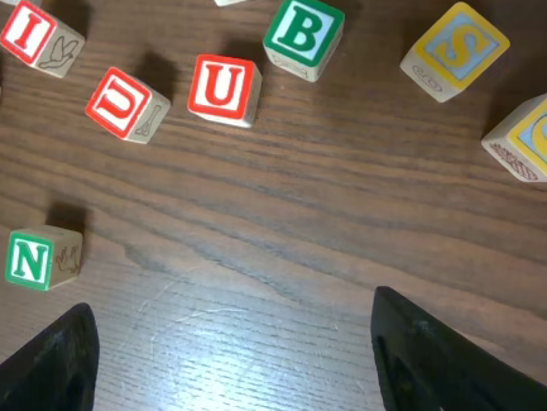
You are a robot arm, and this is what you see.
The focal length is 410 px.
<question>Is the red-lettered wooden cube near (126, 106) at a distance of at most 8.1 centimeters from the gripper's fingertips, in a straight line?</question>
<answer>no</answer>
<question>Toward the red-lettered wooden cube near (126, 106), how far does the yellow-topped cube near (460, 46) need to go in each camera direction: left/right, up/down, forward/back? In cm, please.</question>
<answer>left 15.7 centimeters, down 2.0 centimeters, forward 3.7 centimeters</answer>
